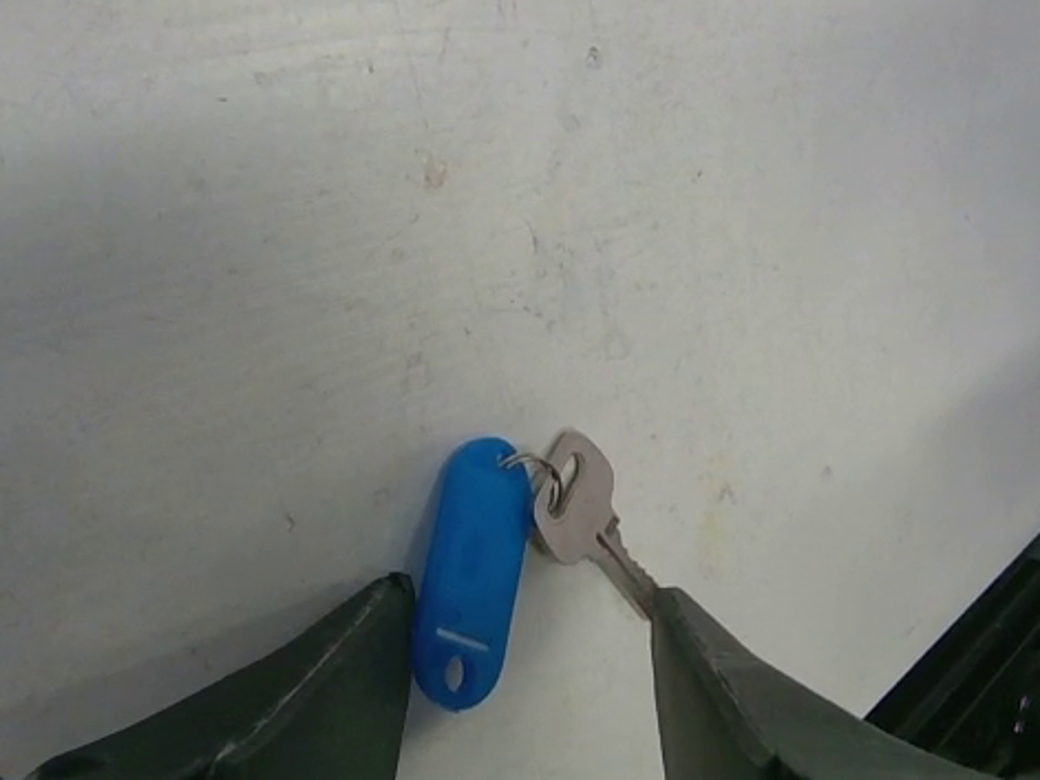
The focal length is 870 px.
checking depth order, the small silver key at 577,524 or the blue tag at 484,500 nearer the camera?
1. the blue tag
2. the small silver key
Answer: 1
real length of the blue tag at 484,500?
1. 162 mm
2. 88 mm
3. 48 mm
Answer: 3
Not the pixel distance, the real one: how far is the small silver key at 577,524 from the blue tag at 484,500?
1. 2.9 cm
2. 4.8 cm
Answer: 1
